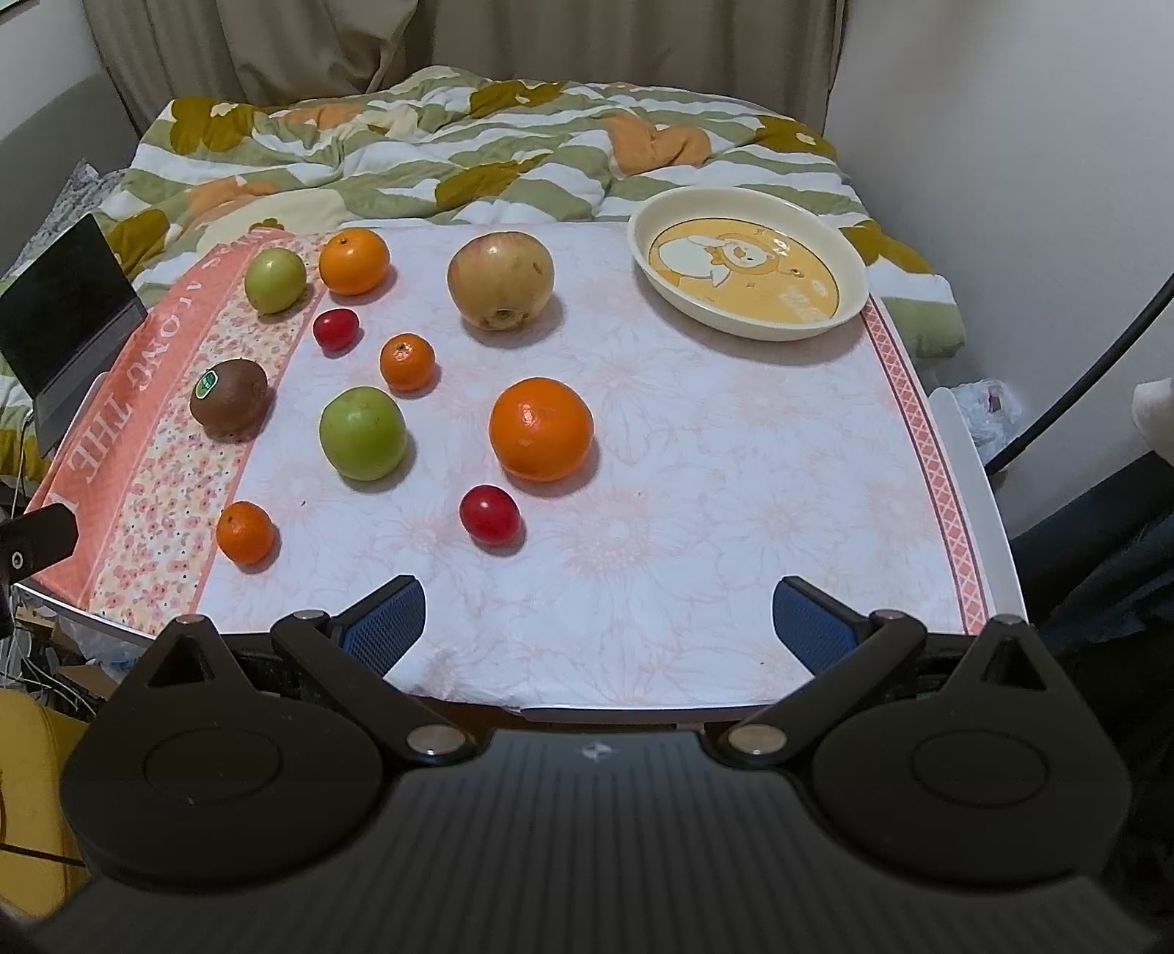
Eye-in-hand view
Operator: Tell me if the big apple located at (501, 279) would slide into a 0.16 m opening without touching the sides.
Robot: yep
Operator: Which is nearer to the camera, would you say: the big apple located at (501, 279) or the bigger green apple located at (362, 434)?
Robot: the bigger green apple
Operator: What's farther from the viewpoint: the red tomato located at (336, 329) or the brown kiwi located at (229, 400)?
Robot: the red tomato
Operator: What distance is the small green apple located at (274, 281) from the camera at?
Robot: 37.1 cm
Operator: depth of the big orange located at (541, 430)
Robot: 28.8 cm
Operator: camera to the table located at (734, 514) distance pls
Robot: 30.8 cm
